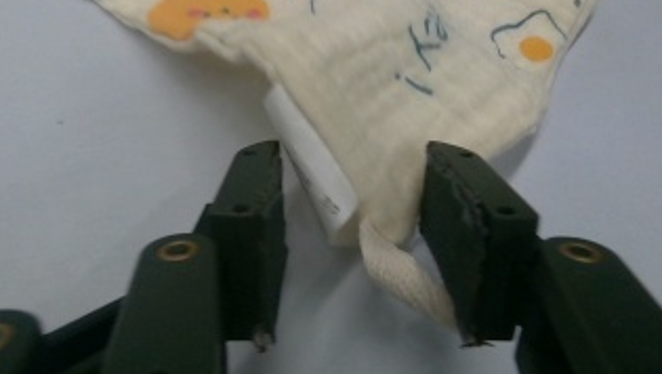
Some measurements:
(1) What's the range from the camera to the spot at column 486, row 192 (cm)?
Solution: 8.1 centimeters
(2) Where in the image do you see the white care tag, and how far from the camera (in cm)?
Solution: column 312, row 162, 10.0 centimeters
(3) Range to the spot at column 173, row 82 (cm)?
Solution: 13.5 centimeters
